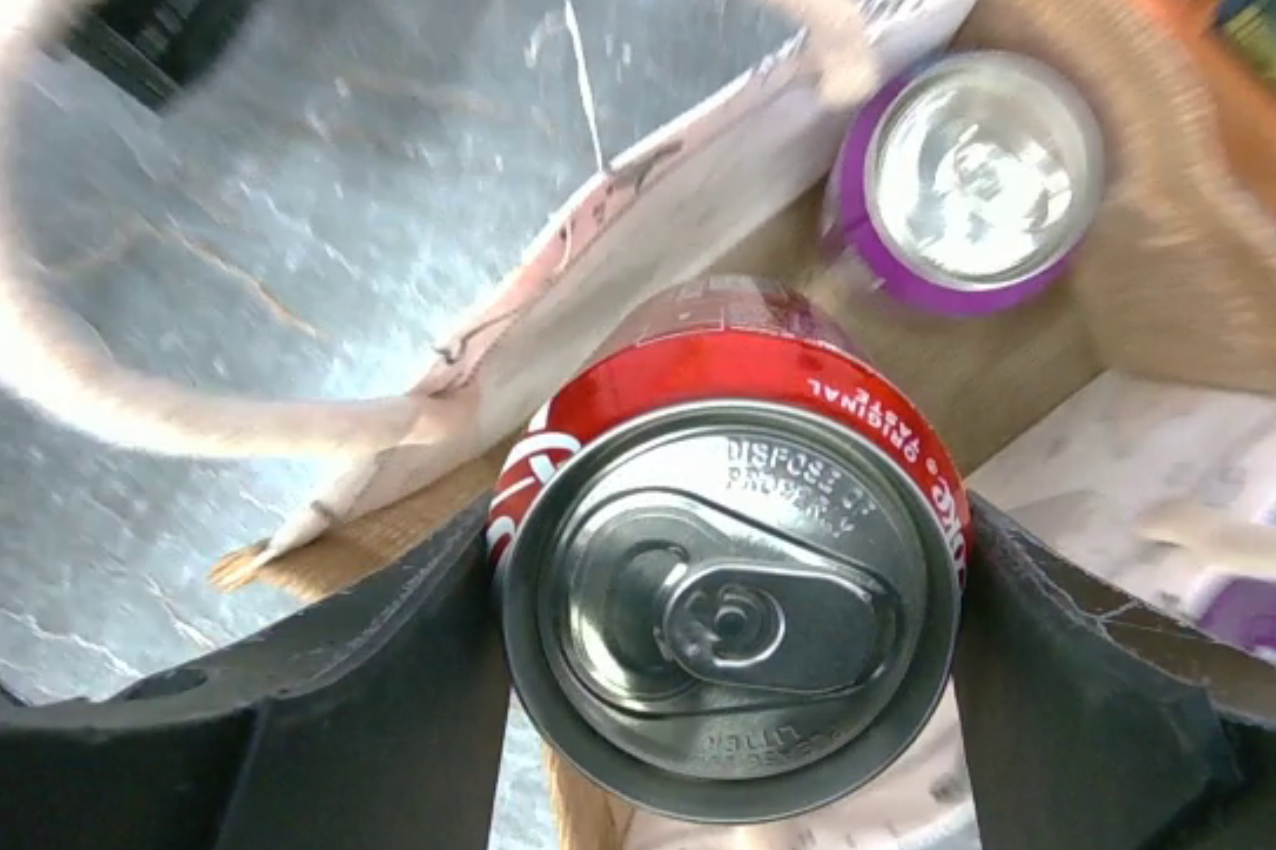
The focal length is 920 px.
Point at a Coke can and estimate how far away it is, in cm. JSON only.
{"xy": [729, 531], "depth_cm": 10.8}
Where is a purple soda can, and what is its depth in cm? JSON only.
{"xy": [964, 191], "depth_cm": 21.5}
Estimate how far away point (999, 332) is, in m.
0.327
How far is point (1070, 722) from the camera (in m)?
0.090
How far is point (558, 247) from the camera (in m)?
0.185
